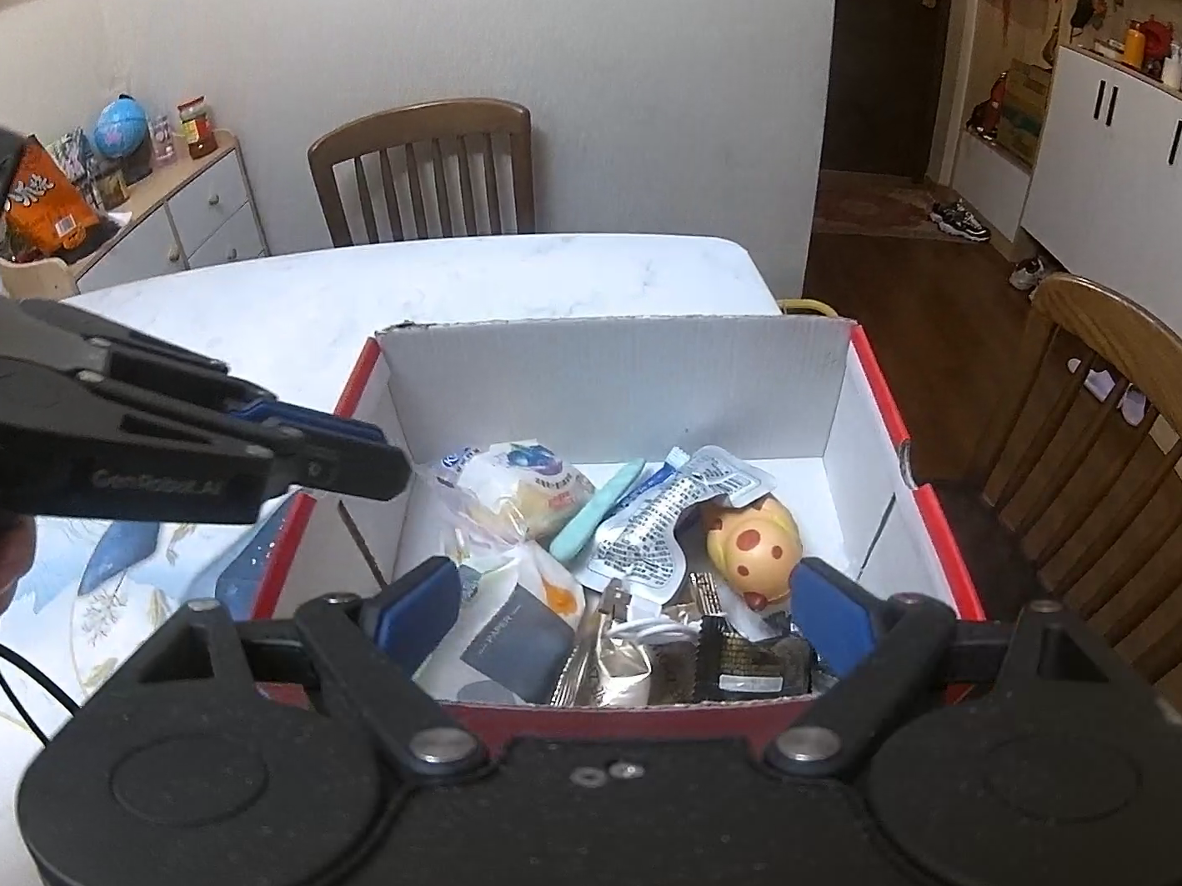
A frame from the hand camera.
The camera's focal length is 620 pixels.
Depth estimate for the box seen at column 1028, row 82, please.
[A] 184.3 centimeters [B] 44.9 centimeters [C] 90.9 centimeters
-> [A] 184.3 centimeters
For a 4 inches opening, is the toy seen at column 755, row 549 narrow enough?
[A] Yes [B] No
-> [A] Yes
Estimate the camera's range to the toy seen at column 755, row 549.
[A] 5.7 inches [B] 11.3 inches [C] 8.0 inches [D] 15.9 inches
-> [B] 11.3 inches
